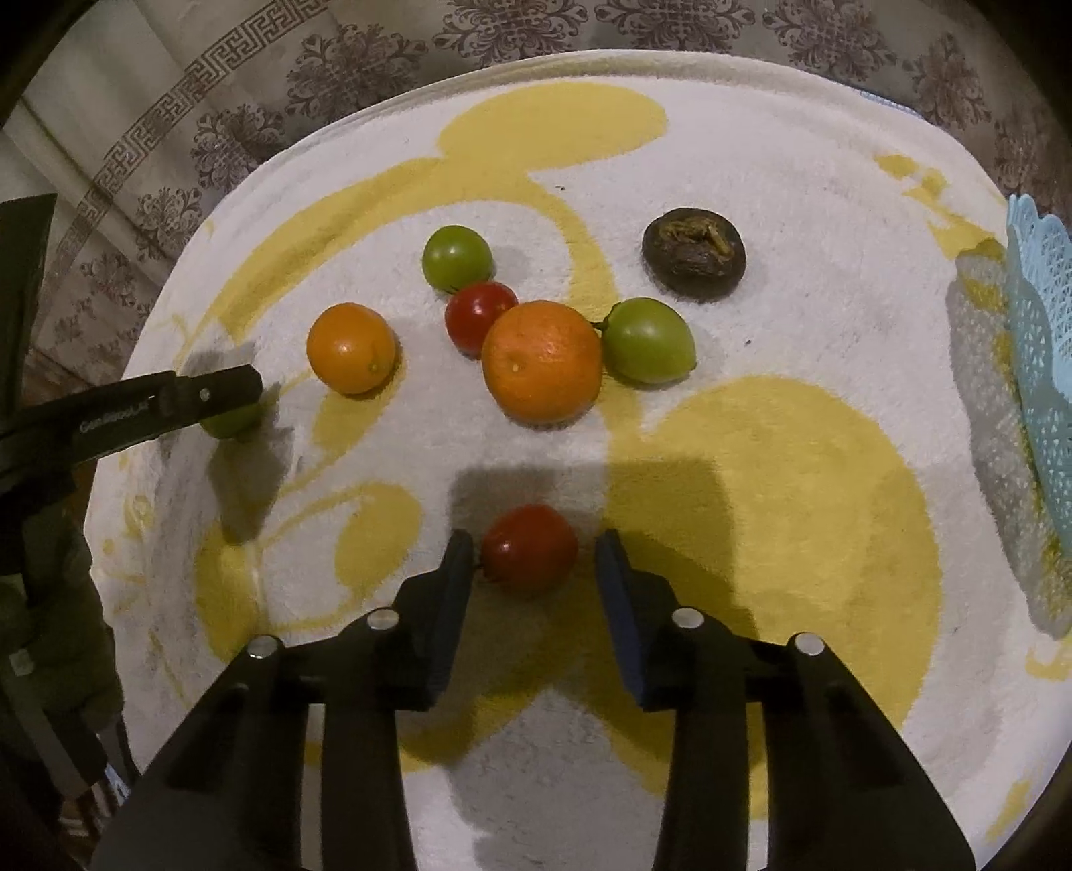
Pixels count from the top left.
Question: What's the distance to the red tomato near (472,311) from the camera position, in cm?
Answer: 14 cm

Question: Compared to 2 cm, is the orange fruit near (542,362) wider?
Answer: Yes

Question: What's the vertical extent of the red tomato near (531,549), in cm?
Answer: 2 cm

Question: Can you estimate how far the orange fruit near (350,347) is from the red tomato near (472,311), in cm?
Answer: 5 cm

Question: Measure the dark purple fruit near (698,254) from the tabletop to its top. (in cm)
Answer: 2 cm

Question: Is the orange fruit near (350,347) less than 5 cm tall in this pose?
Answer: Yes

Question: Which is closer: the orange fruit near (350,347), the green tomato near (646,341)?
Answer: The green tomato

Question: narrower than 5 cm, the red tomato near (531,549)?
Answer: Yes

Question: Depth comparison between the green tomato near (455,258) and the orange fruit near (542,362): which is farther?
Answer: The green tomato

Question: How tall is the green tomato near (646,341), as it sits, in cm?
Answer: 2 cm

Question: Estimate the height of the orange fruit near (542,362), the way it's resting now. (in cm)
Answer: 3 cm

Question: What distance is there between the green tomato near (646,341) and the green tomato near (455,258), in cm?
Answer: 8 cm

